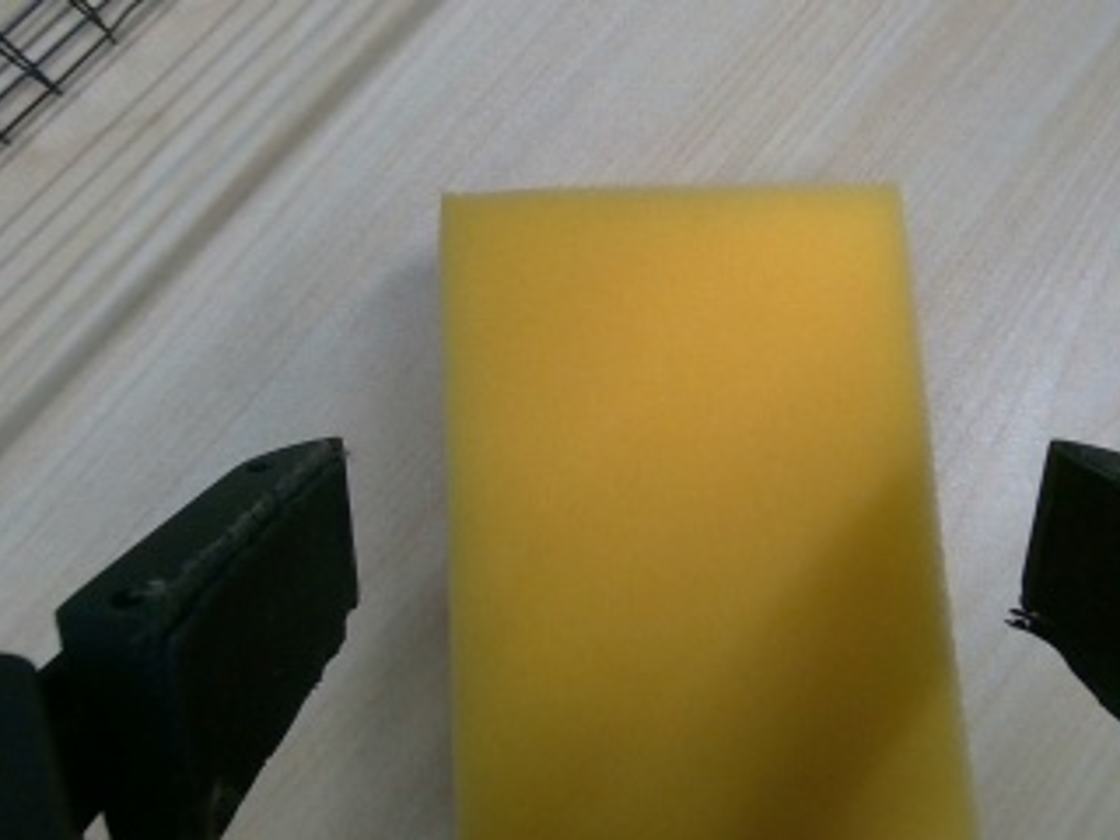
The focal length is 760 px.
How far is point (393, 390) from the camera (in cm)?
13.5
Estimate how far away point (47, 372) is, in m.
0.13
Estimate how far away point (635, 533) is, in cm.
10.6
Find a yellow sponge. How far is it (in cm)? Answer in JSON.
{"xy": [708, 687], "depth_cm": 10.3}
